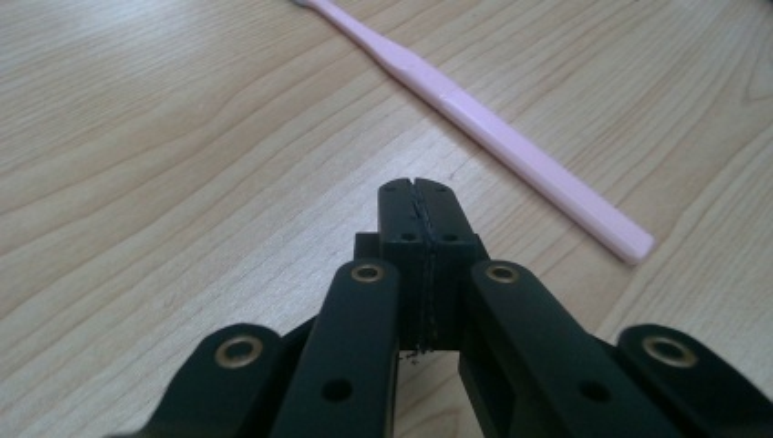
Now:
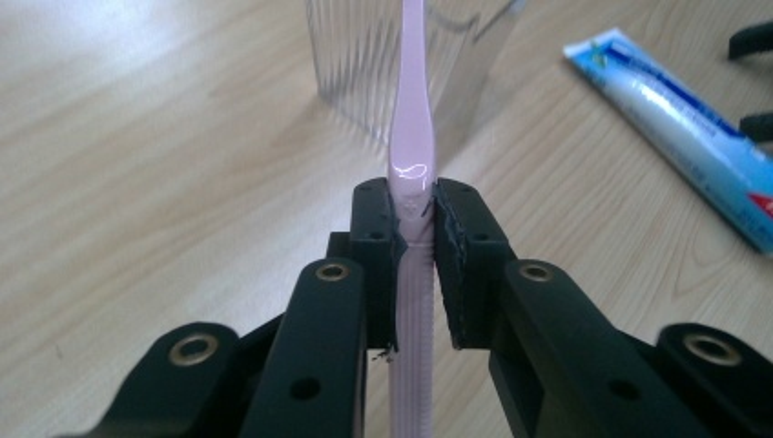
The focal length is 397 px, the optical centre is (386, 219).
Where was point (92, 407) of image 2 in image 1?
out of view
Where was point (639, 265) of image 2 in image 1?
[692, 64]
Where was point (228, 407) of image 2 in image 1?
on the gripper
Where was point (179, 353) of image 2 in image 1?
on the gripper
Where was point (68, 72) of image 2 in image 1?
out of view
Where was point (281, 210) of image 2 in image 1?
out of view
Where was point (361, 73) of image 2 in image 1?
out of view
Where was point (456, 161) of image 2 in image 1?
out of view
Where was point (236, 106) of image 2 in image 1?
out of view
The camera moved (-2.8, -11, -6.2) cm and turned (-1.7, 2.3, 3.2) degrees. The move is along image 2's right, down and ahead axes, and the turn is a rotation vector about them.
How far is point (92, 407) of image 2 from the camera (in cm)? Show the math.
Same point in image 1: out of view, so can't triangulate
Depth by eye ≈ 18.0 cm
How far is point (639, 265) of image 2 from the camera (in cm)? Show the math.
Same point in image 1: (692, 64)
Lens distortion: small
Corrected for the turn = (692, 64) rotated by (1.7, -2.3, -3.2) degrees = (662, 39)
Parallax in y = 39 - 265 = -226 px
Pixels from centre = 39 - 219 = -180 px
Depth = (focal length · move down - pixels from centre · move ahead) / parallax = (397 · (-11) - (-180) · (-6.2)) / (-226) = (-4367 - 1116) / (-226) = -5483 / (-226) = 24.3 cm
